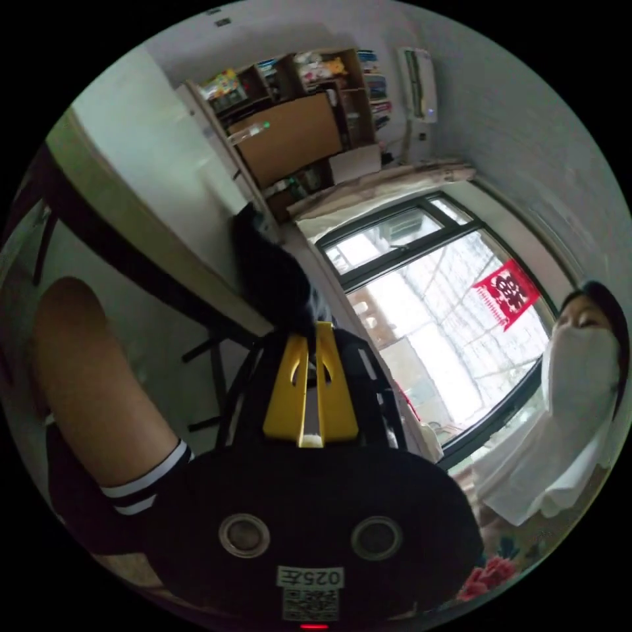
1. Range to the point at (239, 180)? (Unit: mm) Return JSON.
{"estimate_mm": 921}
